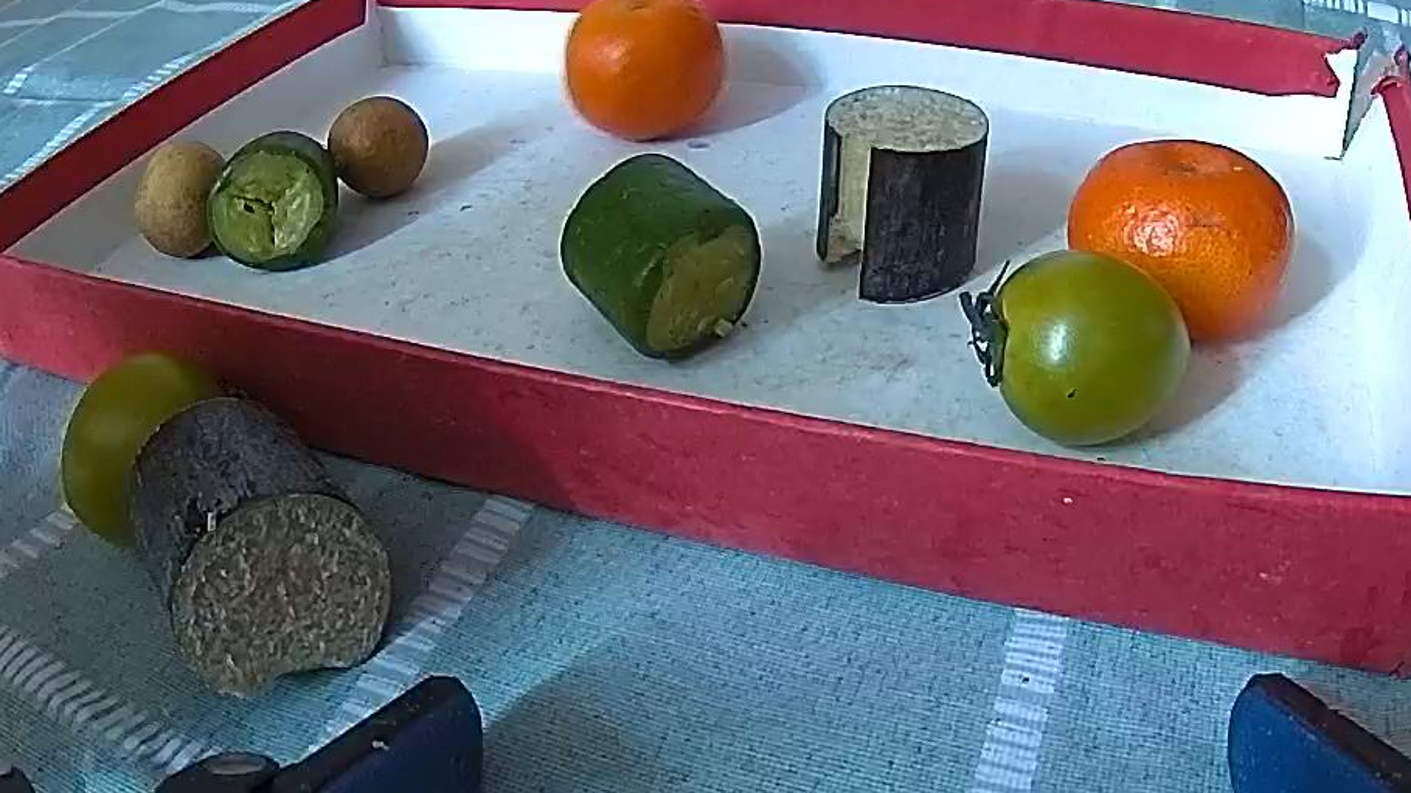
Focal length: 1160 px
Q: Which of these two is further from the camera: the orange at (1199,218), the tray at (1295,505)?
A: the orange
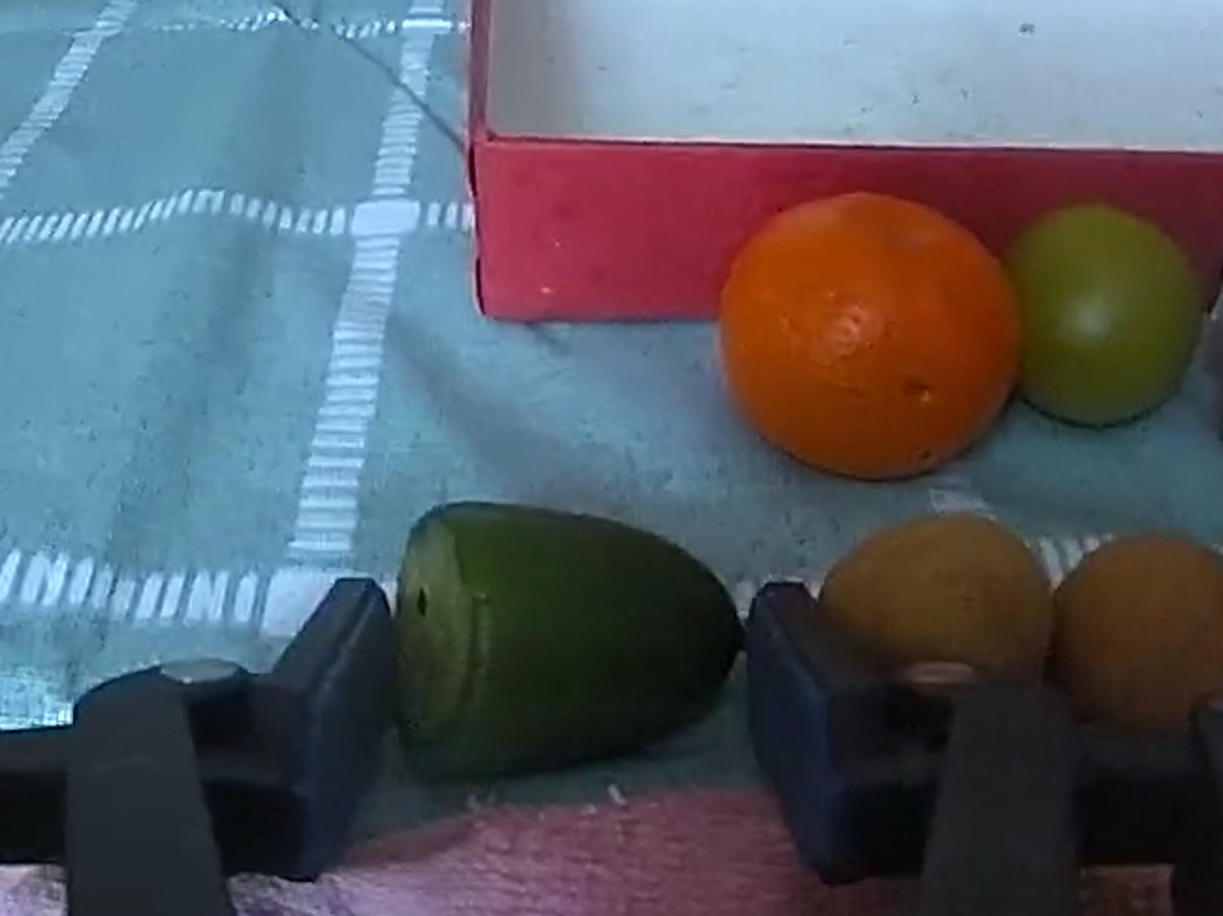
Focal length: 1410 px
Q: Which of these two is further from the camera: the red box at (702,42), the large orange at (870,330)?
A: the red box
